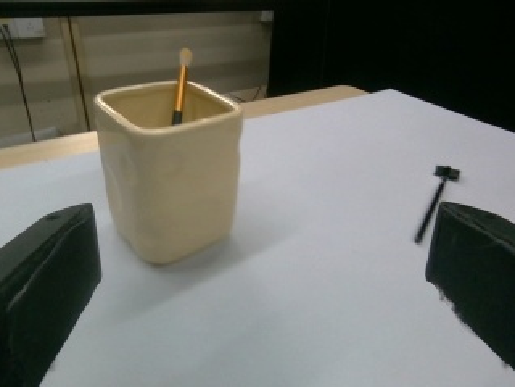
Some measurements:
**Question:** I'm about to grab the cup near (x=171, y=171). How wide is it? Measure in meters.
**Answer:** 0.098

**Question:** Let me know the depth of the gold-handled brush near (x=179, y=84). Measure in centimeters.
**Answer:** 26.7

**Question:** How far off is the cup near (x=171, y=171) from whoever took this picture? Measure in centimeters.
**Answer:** 21.2

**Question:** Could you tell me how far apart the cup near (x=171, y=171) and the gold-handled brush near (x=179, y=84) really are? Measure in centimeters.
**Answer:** 8.9

